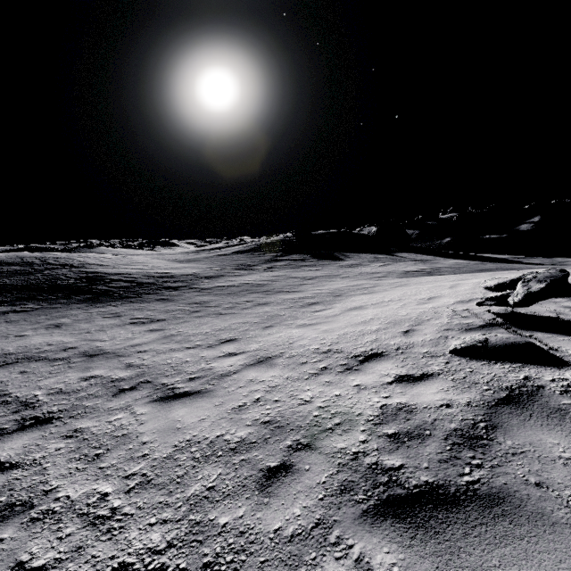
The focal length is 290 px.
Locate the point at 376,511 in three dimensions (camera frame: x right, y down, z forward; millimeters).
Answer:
(751, 1877, 2369)

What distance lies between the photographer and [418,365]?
4480 mm

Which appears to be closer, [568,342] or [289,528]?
[289,528]

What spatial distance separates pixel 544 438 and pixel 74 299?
17336 mm

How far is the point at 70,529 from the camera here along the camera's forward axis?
2.76 meters

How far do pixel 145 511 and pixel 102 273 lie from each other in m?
20.3

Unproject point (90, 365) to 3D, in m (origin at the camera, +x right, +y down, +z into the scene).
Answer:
(-4.85, 1.99, 7.10)

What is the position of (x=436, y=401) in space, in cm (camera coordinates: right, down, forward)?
(183, 141, 346)

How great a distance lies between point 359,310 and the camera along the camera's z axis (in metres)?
8.55

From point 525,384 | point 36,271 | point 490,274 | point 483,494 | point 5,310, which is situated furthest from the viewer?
point 36,271

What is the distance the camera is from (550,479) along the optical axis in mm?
2324

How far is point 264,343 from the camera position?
723 cm

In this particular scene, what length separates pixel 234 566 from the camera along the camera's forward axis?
219 centimetres

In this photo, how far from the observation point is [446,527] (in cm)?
215

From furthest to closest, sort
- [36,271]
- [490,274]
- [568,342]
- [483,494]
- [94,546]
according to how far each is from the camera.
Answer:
[36,271] → [490,274] → [568,342] → [94,546] → [483,494]

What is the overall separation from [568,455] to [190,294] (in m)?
14.1

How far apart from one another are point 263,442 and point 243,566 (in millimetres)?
1264

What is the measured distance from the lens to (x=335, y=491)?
2.62 metres

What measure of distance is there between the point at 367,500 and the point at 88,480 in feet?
10.5

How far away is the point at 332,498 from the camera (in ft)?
8.40

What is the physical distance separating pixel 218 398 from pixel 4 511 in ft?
8.50

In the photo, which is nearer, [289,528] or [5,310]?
[289,528]

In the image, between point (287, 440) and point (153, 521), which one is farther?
point (287, 440)
